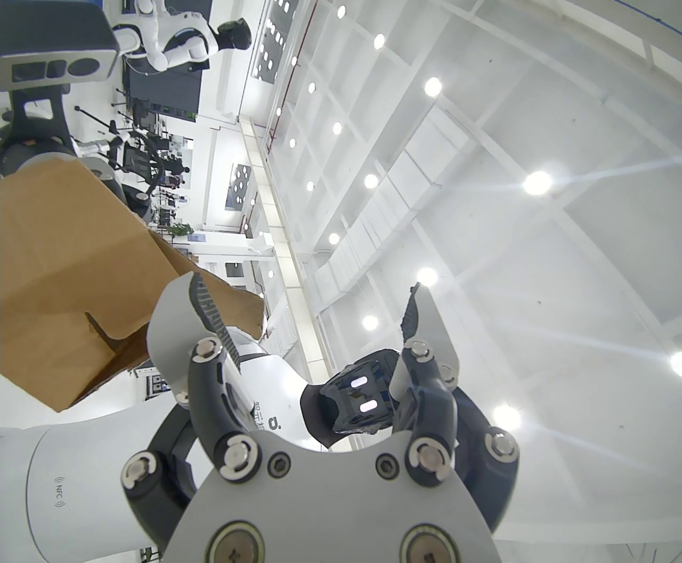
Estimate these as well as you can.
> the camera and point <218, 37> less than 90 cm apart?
Nope
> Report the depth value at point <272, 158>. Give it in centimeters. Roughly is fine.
793 cm
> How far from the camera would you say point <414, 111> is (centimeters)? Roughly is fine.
431 cm
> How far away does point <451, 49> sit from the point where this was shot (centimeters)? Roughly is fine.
355 cm
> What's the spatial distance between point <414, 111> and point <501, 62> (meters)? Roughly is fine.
1.43 m
